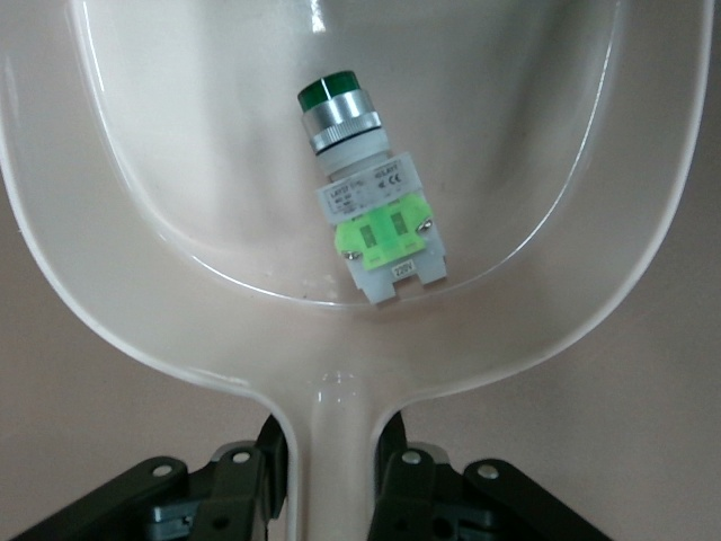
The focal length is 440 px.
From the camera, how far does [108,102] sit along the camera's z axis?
0.619 ft

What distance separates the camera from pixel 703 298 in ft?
0.617

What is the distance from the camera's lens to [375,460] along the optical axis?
0.429ft

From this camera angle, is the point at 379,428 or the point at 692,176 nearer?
the point at 379,428

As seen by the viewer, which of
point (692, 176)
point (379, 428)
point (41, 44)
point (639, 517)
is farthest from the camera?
point (639, 517)

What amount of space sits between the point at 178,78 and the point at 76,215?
0.076 m

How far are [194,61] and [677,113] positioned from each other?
196 mm

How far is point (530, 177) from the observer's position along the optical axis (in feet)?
0.656

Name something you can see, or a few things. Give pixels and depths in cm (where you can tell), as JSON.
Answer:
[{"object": "beige dustpan", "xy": [135, 225], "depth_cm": 18.8}, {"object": "green band", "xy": [384, 234]}]

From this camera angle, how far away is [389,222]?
0.191 metres

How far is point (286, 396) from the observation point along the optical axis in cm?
15.2

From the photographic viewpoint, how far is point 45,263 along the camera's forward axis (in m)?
0.143

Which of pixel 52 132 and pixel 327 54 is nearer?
pixel 52 132

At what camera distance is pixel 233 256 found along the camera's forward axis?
8.08 inches

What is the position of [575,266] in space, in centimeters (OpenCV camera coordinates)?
(8.4, -0.4, 17.3)

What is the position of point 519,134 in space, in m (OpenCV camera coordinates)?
(0.071, -0.064, 0.199)
